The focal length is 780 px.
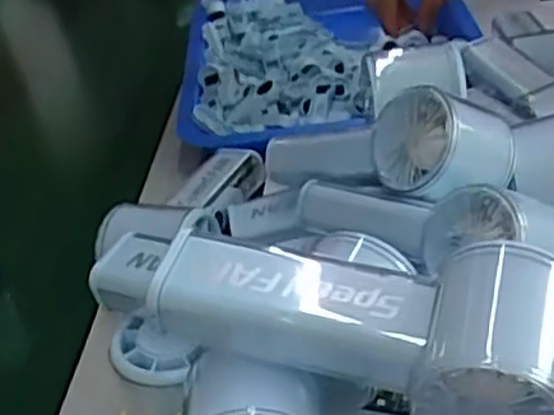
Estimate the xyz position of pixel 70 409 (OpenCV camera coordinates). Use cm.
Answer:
(-15.4, 15.2, 59.4)

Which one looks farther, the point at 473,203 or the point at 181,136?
the point at 181,136

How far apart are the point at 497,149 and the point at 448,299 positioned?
0.16 m

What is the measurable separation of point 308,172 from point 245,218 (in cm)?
6.1

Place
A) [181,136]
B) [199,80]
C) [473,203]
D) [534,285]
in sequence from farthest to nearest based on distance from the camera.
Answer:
[199,80], [181,136], [473,203], [534,285]

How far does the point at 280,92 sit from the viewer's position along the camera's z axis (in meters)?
0.66

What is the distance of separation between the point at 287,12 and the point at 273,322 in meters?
0.63

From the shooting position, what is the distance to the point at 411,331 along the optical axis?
0.26m

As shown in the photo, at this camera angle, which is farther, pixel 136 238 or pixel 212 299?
pixel 136 238

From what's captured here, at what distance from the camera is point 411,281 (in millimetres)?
278

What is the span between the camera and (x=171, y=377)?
1.179 ft

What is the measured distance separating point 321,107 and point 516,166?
242 mm

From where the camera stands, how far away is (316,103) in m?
0.62

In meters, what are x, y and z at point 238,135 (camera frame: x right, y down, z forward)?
(-0.027, -0.054, 0.602)

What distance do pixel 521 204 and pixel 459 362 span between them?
14.0 cm

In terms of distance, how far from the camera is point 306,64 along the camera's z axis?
26.06 inches

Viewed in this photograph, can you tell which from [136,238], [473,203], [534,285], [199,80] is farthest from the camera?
[199,80]

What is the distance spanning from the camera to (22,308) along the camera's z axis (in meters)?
0.57

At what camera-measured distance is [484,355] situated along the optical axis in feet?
0.77

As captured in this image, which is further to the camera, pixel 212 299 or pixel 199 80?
pixel 199 80

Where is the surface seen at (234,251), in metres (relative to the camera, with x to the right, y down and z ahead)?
(-0.015, 0.016, 0.290)

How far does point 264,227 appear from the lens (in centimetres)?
50.3

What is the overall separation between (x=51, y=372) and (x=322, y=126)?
26.9 cm
